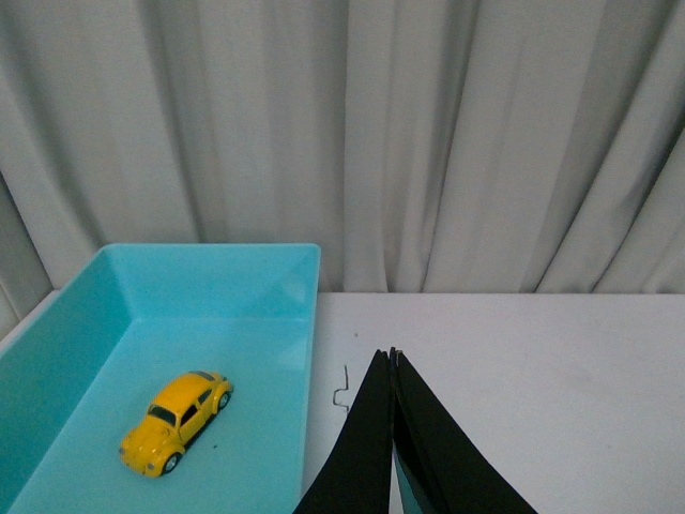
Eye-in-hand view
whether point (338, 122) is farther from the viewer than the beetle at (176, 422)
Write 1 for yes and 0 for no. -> 1
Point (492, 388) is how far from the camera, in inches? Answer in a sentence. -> Point (492, 388) lies at roughly 17.4in from the camera.
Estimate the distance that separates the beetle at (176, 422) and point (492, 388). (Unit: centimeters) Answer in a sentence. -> The Euclidean distance from the beetle at (176, 422) to point (492, 388) measures 30.7cm.
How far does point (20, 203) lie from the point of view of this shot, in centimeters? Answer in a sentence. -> From the viewpoint of this photo, point (20, 203) is 48.7cm away.
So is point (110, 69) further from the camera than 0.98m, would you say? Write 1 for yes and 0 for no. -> 0
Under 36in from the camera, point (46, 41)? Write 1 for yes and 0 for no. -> 1
